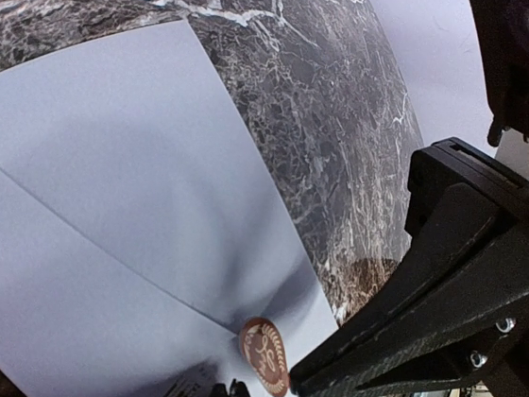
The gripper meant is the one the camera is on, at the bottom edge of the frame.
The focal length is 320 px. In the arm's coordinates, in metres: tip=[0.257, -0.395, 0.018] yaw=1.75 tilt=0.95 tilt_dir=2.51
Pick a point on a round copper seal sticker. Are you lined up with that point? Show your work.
Round copper seal sticker: at (263, 349)
Where the gripper would land, going straight down: (230, 395)
Offset right in the picture: about 0.018 m
Offset up in the picture: about 0.012 m
Picture right, in the arm's axes = (cos(yaw), sin(yaw)) = (cos(1.75), sin(1.75)) = (-0.178, 0.984)
Picture up, in the arm's axes = (-sin(yaw), cos(yaw)) = (-0.984, -0.178)
Move = offset right * picture right + offset up * picture up = 0.018 * (-0.178, 0.984) + 0.012 * (-0.984, -0.178) = (-0.015, 0.016) m
Goal = tip + move = (0.257, -0.395) + (-0.015, 0.016) = (0.242, -0.379) m
Distance to move = sqrt((-0.015)^2 + 0.016^2) = 0.022 m
Lined up (within 0.02 m)? 0.022 >= 0.02, so no
